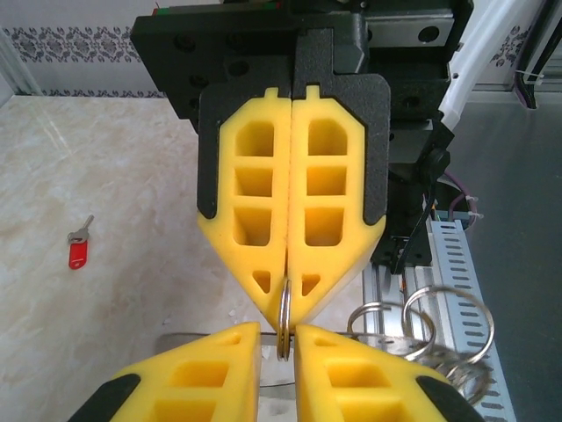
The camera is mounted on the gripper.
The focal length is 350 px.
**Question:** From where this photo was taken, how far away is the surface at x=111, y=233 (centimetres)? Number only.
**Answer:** 46.7

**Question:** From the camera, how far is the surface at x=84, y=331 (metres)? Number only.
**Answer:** 0.379

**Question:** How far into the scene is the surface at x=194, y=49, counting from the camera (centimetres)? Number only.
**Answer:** 10.7

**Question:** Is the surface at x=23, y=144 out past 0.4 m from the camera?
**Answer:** Yes

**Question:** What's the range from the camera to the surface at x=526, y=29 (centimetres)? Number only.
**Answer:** 56.1

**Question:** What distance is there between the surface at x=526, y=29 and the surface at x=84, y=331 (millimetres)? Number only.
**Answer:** 780

